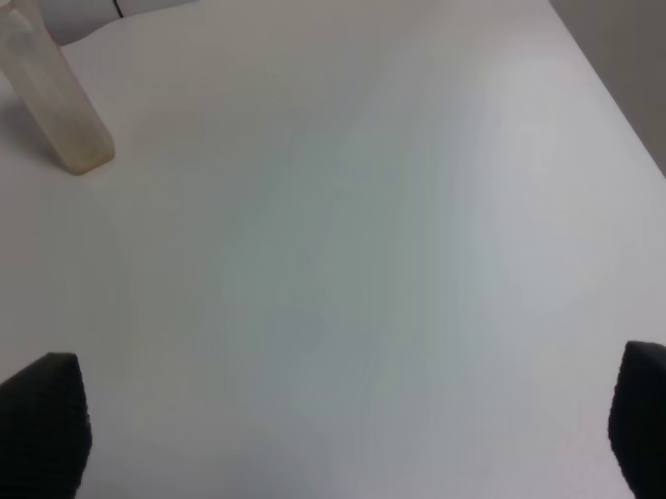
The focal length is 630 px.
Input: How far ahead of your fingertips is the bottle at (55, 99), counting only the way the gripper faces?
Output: Around 0.400 m to go.
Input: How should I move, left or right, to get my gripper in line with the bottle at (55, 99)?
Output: That's left.
